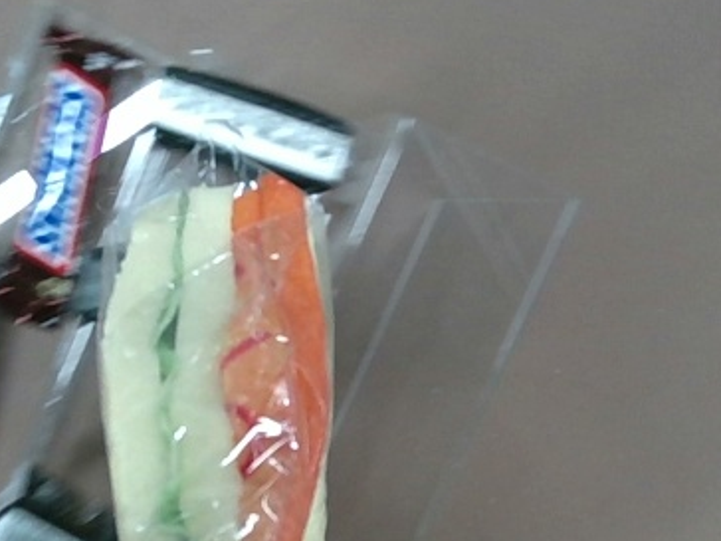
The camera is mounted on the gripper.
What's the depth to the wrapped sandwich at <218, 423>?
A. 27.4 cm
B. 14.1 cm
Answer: B
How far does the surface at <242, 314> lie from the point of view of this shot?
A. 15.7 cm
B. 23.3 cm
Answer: A
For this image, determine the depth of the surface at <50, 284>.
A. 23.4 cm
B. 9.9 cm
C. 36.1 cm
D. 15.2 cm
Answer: C
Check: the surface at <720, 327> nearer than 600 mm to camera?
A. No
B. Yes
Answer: B
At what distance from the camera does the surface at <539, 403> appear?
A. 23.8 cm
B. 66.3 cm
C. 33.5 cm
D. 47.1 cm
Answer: D
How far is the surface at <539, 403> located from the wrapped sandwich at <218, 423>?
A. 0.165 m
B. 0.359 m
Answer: B
